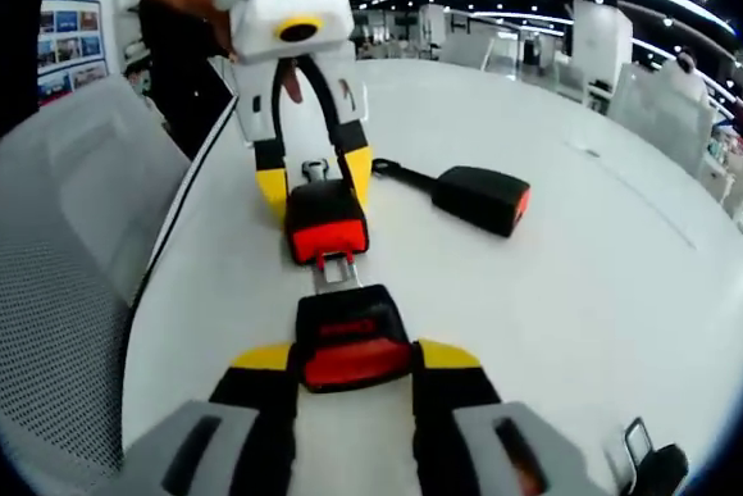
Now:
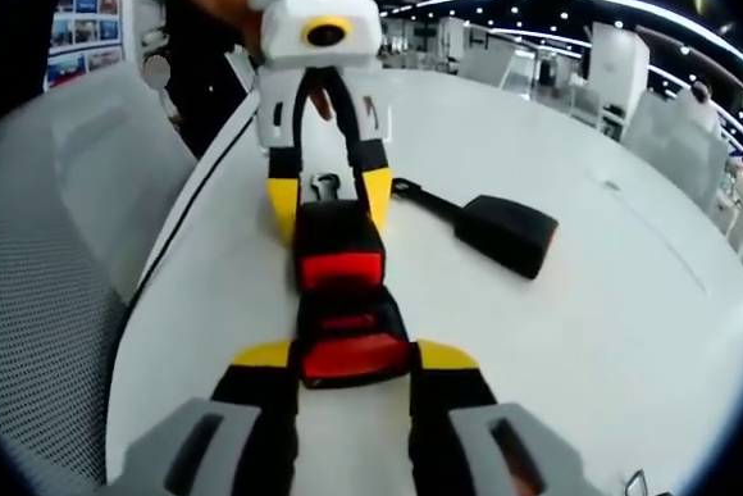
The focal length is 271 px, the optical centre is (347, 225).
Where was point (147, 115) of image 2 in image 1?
[138, 124]
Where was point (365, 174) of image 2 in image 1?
[347, 155]
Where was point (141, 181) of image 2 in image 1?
[139, 184]
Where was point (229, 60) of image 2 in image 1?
[213, 65]
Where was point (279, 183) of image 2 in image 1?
[268, 174]
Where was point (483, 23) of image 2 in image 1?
[463, 8]
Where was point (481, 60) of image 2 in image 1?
[462, 44]
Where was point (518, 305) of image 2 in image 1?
[496, 262]
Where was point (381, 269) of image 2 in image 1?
[365, 236]
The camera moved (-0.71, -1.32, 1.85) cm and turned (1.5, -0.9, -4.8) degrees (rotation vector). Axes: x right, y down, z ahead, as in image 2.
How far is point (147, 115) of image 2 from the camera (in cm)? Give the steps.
Match in image 1: (138, 124)
Lens distortion: too large to triangulate
Depth by eye ~ 26.2 cm
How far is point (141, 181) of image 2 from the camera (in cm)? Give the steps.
Match in image 1: (139, 184)
Lens distortion: too large to triangulate
Depth by eye ~ 23.2 cm
